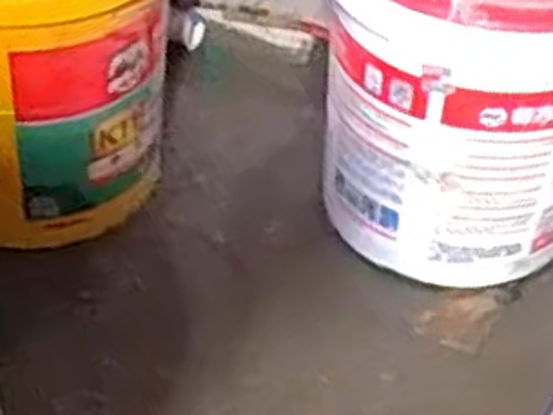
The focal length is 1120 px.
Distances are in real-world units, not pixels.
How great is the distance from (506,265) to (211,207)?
0.32m

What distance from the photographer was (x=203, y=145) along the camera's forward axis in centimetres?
129.8

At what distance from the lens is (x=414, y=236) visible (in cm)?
111.7

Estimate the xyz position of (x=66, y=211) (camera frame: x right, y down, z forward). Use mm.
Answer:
(-211, 4, 1117)

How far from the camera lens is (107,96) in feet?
3.43

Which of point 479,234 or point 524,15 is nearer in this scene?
point 524,15

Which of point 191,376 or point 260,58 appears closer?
point 191,376

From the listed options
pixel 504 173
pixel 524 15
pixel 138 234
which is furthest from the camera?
pixel 138 234

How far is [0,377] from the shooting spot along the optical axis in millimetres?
1018

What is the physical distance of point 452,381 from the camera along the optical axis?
1.08 metres

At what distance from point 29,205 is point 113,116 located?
12.6cm

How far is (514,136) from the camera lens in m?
1.02

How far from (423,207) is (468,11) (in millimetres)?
227

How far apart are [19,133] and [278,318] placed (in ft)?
1.05

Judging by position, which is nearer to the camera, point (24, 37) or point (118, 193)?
point (24, 37)

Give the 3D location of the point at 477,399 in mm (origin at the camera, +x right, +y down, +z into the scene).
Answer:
(191, 183, 1058)

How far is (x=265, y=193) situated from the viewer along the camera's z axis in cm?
125.2

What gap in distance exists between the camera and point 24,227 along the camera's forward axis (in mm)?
1114

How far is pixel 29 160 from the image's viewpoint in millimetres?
1058

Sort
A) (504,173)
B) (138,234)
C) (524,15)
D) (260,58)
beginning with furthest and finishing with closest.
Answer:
(260,58) → (138,234) → (504,173) → (524,15)

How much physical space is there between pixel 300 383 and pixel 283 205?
23.7 centimetres

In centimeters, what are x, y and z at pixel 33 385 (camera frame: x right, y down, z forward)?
(-22.6, 16.6, 103.5)

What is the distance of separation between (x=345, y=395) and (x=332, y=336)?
0.08 metres
